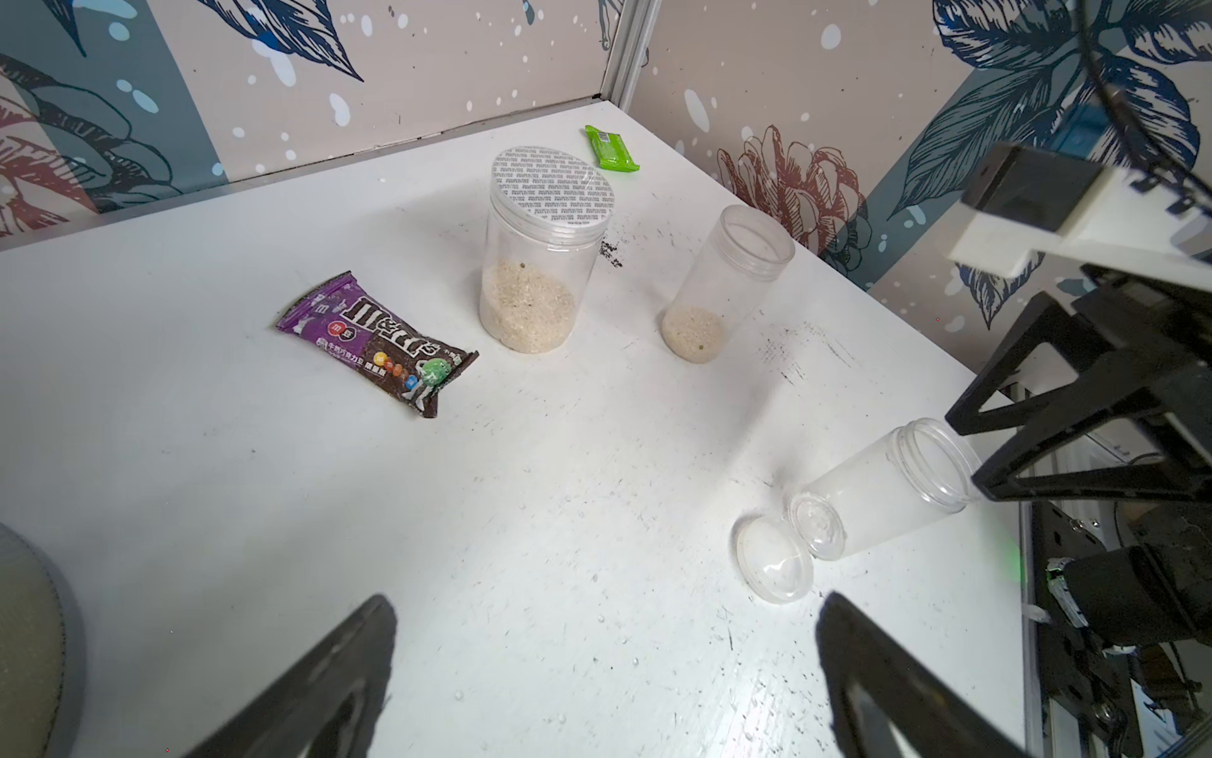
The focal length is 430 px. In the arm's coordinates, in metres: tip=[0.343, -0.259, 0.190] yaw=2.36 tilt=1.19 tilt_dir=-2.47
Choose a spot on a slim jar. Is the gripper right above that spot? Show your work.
Slim jar: at (747, 251)
Going straight down, the gripper lands at: (506, 694)
Gap right in the picture: about 0.126 m
Gap up in the picture: about 0.243 m
Picture right, in the arm's axes = (cos(yaw), sin(yaw)) = (cos(2.36), sin(2.36)) = (-0.710, 0.704)
Picture up, in the arm's axes = (-sin(yaw), cos(yaw)) = (-0.704, -0.710)
Move = gap right * picture right + gap up * picture up = 0.126 * (-0.710, 0.704) + 0.243 * (-0.704, -0.710) = (-0.261, -0.084) m
Target = tip + move = (0.343, -0.259) + (-0.261, -0.084) = (0.082, -0.343) m
Distance to move = sqrt((-0.261)^2 + (-0.084)^2) = 0.274 m
Lined up (within 0.02 m)? 0.274 >= 0.02, so no
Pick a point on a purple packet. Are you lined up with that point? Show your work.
Purple packet: at (334, 317)
Going straight down, the gripper lands at: (506, 694)
Gap right in the picture: about -0.151 m
Gap up in the picture: about 0.196 m
Picture right, in the arm's axes = (cos(yaw), sin(yaw)) = (cos(2.36), sin(2.36)) = (-0.710, 0.704)
Picture up, in the arm's axes = (-sin(yaw), cos(yaw)) = (-0.704, -0.710)
Move = gap right * picture right + gap up * picture up = -0.151 * (-0.710, 0.704) + 0.196 * (-0.704, -0.710) = (-0.031, -0.245) m
Target = tip + move = (0.343, -0.259) + (-0.031, -0.245) = (0.312, -0.504) m
Distance to move = sqrt((-0.031)^2 + (-0.245)^2) = 0.247 m
Lined up (within 0.02 m)? 0.247 >= 0.02, so no
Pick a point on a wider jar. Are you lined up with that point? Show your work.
Wider jar: at (549, 193)
Going straight down, the gripper lands at: (506, 694)
Gap right in the picture: about -0.022 m (as if seen from straight overhead; perspective puts the point's pixel right of the landing spot)
Gap up in the picture: about 0.236 m
Picture right, in the arm's axes = (cos(yaw), sin(yaw)) = (cos(2.36), sin(2.36)) = (-0.710, 0.704)
Picture up, in the arm's axes = (-sin(yaw), cos(yaw)) = (-0.704, -0.710)
Move = gap right * picture right + gap up * picture up = -0.022 * (-0.710, 0.704) + 0.236 * (-0.704, -0.710) = (-0.151, -0.183) m
Target = tip + move = (0.343, -0.259) + (-0.151, -0.183) = (0.192, -0.442) m
Distance to move = sqrt((-0.151)^2 + (-0.183)^2) = 0.237 m
Lined up (within 0.02 m)? 0.237 >= 0.02, so no
